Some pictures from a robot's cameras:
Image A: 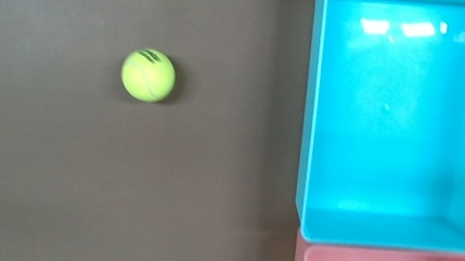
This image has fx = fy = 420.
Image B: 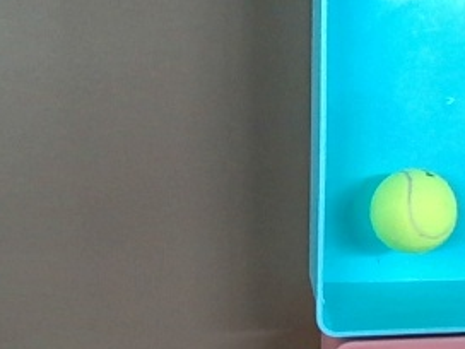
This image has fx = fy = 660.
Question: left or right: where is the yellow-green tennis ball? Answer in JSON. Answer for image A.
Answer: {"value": "left"}

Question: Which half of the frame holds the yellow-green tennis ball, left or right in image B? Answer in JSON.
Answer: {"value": "right"}

